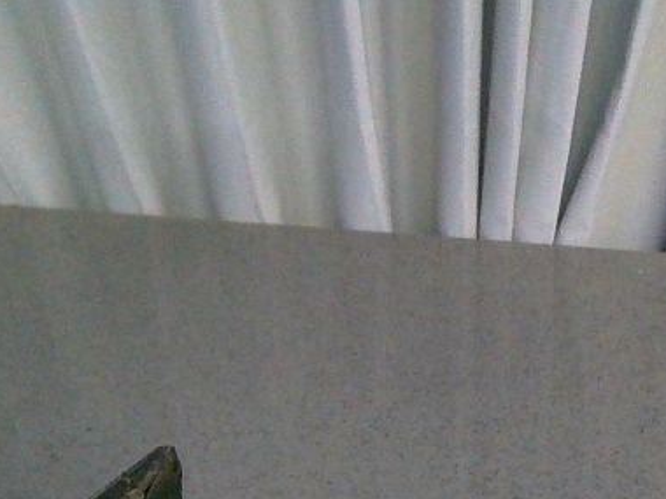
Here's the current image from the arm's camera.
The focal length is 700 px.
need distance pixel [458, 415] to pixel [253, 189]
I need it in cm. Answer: That's roughly 37.7 cm.
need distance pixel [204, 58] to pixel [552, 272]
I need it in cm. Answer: That's roughly 37.8 cm.
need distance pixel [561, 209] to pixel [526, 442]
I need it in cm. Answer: That's roughly 29.7 cm.
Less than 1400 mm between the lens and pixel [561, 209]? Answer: yes
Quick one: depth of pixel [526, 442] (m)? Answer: It's 0.417 m away.
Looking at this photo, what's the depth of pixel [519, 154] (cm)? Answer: I'd say 62.5 cm.
